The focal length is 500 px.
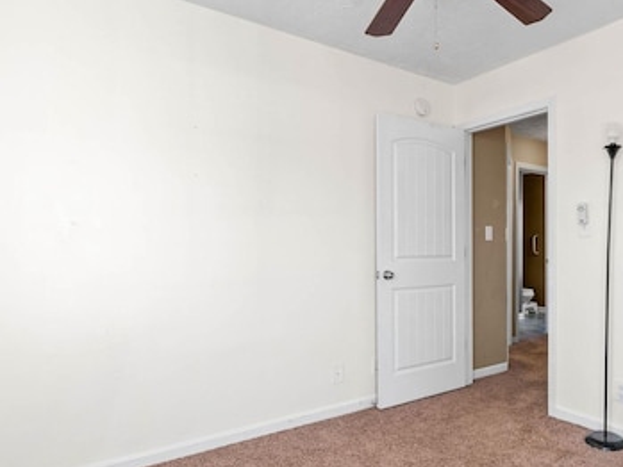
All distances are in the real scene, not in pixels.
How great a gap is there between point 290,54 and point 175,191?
1156 mm

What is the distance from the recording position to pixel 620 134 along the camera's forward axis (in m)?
2.64

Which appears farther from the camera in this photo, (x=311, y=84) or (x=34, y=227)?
(x=311, y=84)

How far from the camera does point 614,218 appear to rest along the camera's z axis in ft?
8.83

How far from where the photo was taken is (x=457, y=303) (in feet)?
12.6

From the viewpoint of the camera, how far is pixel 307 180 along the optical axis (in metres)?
3.37

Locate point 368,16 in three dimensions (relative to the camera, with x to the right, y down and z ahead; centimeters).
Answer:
(36, -127, 297)

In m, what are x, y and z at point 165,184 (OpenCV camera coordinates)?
(-0.76, -0.26, 2.97)

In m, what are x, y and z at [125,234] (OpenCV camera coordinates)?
(-0.93, 0.01, 2.87)

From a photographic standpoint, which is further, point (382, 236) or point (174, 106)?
point (382, 236)

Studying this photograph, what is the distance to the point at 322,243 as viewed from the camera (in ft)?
11.2

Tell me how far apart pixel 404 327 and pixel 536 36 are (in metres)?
2.17

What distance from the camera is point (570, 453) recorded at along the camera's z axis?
97.6 inches

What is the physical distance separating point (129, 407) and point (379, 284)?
1669 mm

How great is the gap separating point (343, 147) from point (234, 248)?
1.04 m

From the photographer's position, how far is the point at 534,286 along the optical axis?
728 centimetres

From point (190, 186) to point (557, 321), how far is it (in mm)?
2439

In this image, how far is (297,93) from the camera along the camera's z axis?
11.0ft

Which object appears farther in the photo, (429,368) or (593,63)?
(429,368)

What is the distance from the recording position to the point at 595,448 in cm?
251

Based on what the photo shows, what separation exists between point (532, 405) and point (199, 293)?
7.81 ft
